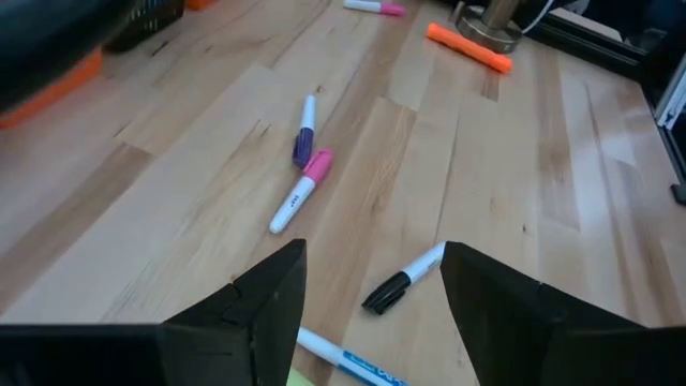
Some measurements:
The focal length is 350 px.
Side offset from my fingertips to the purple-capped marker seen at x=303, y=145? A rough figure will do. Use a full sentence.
Centering the tool tip on the purple-capped marker seen at x=303, y=145 calls for a sideways translation of 2 inches left.
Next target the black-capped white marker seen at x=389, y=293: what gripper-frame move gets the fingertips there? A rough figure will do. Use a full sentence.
The move that takes the tool tip to the black-capped white marker seen at x=389, y=293, in its own frame, is 1 inch right, 3 inches down and 4 inches forward.
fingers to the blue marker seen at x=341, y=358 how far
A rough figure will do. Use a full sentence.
The straight-line distance between the gripper tips and the blue marker seen at x=341, y=358 is 5 inches.
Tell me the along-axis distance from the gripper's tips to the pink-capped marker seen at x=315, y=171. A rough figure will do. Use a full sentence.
Depth-wise, along the approach, the pink-capped marker seen at x=315, y=171 lies in front of the fingers by 7 inches.
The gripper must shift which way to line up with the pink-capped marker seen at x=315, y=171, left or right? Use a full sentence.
With the gripper as reference, the pink-capped marker seen at x=315, y=171 sits to the left.
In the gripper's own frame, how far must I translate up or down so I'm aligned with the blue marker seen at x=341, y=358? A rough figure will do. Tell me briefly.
It's 4 inches down in the gripper's frame.
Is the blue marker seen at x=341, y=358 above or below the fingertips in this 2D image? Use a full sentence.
The blue marker seen at x=341, y=358 appears below the fingertips in the 2D image.
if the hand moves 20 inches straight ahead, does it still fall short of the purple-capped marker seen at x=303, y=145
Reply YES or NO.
NO
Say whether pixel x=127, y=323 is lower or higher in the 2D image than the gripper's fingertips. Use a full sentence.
In the 2D image, pixel x=127, y=323 appears lower than the gripper's fingertips.
